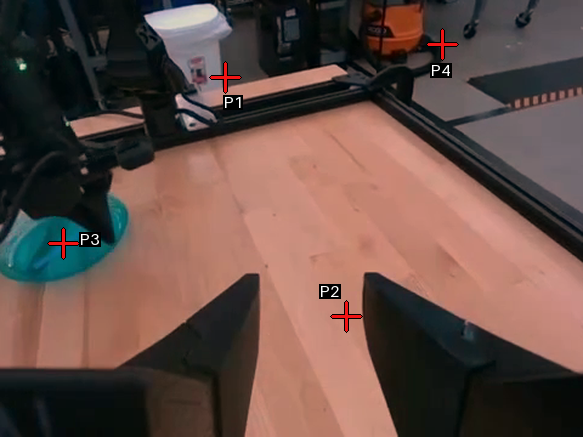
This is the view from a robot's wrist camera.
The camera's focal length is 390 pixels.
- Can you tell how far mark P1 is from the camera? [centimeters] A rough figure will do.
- 277 cm
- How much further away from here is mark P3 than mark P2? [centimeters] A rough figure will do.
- 6 cm
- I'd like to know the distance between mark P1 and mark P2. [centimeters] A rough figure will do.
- 269 cm
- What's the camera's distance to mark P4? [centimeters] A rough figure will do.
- 321 cm
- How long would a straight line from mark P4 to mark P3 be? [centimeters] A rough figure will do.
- 344 cm
